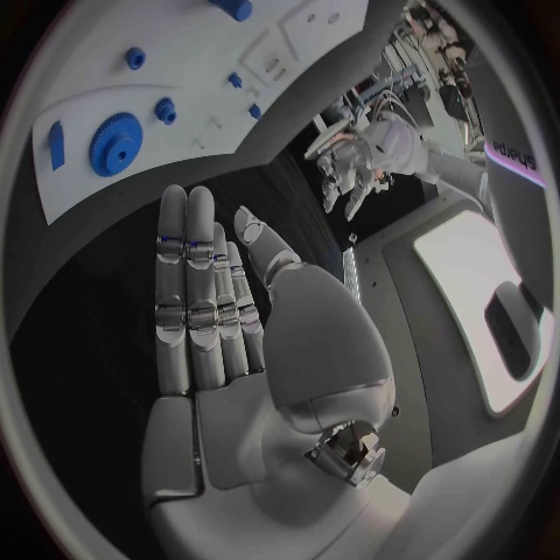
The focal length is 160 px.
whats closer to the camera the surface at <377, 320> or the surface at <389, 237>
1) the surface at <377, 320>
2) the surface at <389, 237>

1

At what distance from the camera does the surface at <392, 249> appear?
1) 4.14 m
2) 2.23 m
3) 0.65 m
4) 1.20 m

2

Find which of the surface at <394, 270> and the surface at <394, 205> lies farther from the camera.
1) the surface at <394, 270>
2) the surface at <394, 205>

2

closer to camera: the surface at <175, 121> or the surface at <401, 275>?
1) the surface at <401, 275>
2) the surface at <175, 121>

2

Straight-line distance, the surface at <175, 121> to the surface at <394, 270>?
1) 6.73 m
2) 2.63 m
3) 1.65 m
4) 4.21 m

2

